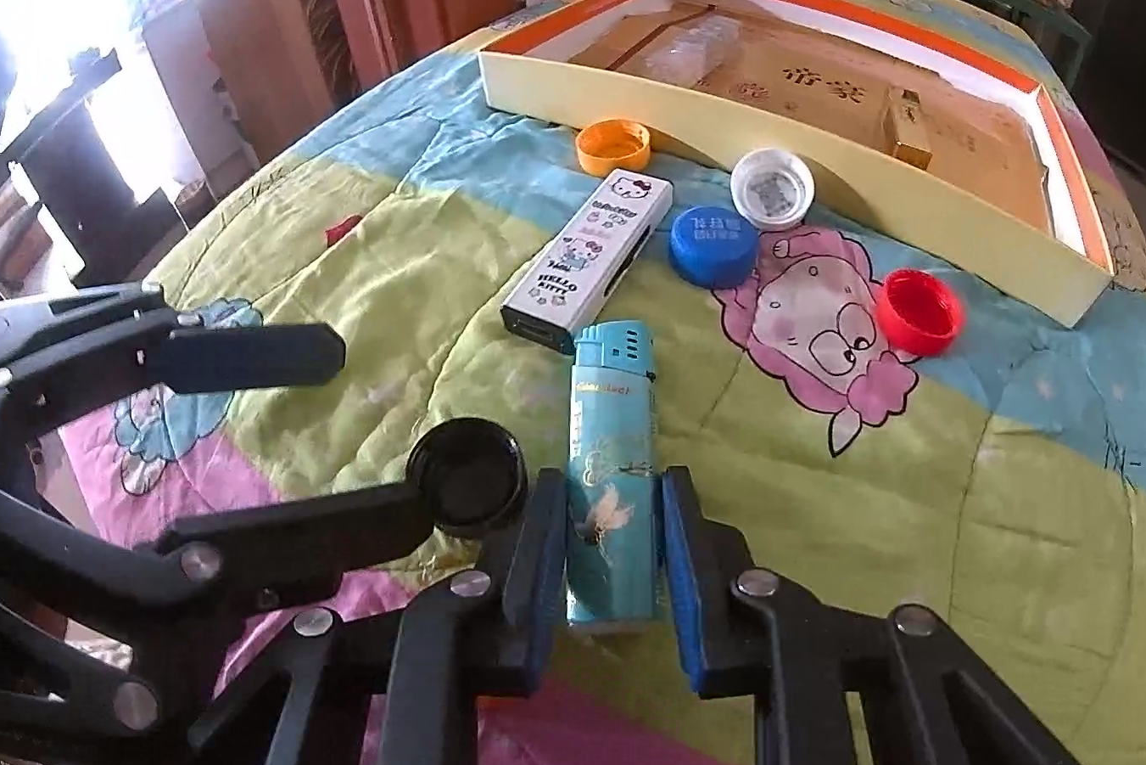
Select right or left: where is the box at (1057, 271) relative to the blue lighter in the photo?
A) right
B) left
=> A)
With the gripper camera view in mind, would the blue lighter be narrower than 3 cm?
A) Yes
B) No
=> A)
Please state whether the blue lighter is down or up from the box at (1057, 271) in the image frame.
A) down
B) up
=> A)
